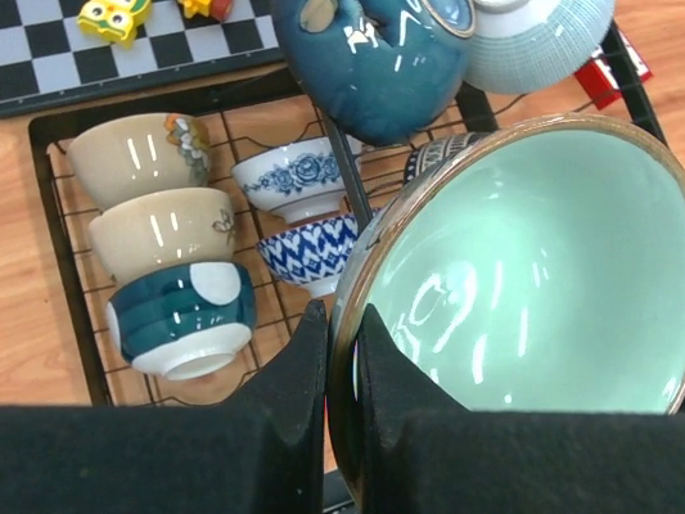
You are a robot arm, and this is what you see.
Input: What depth does the camera see the blue-banded bowl at 179,318 at? Tell me briefly.
Output: Roughly 39.2 centimeters.
Input: what is distance of the pale mint green bowl at 537,279 to the camera
Tell me briefly.
Output: Approximately 17.1 centimeters.
Input: Give me the depth of the spot at 171,197. Tell me briefly.
Output: Approximately 40.4 centimeters.
